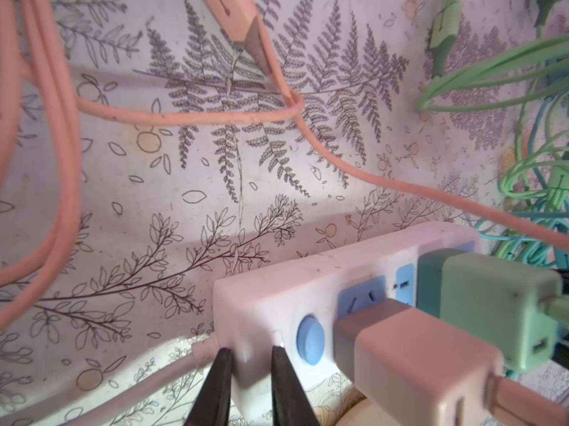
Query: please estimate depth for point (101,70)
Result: Around 8.1 centimeters.
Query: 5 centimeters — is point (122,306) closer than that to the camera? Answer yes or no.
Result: No
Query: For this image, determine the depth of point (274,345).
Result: Roughly 9.1 centimeters from the viewpoint.
